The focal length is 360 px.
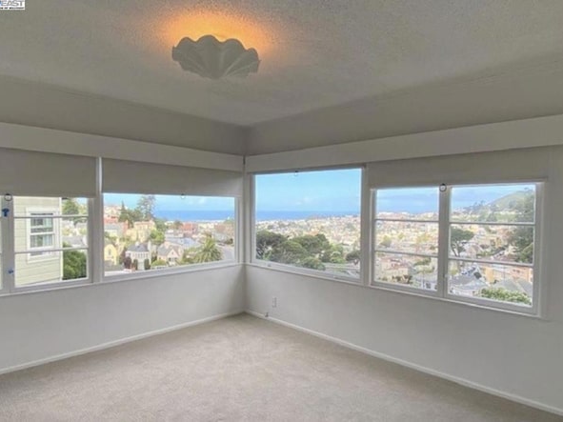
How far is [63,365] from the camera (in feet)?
10.7

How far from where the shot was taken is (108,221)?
12.4 ft

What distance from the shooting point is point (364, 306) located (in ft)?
12.2

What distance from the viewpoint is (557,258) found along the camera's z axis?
8.85ft

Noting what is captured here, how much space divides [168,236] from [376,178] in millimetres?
2502

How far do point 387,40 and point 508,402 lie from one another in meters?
2.81

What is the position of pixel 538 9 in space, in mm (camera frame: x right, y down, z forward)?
(1359, -1068, 1949)

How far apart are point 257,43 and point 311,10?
0.51 m

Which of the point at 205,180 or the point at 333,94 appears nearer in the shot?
the point at 333,94

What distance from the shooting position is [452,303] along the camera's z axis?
3.16 metres

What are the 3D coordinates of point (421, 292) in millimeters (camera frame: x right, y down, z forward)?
(1289, 755, 3370)

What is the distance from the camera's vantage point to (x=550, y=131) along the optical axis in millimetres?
2658

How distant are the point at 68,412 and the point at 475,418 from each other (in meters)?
2.89

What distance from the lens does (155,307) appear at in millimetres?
4086

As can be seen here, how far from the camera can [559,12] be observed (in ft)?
6.53

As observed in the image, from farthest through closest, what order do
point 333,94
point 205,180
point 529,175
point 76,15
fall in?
point 205,180, point 333,94, point 529,175, point 76,15

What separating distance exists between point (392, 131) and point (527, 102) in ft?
3.54

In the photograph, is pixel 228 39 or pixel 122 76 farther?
pixel 122 76

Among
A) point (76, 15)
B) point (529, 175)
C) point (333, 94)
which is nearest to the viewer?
point (76, 15)

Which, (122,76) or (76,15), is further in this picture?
(122,76)

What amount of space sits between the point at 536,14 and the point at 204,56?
1.86m

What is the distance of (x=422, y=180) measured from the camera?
3333 millimetres

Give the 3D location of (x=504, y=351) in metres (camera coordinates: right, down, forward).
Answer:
(1.76, 1.12, 2.91)
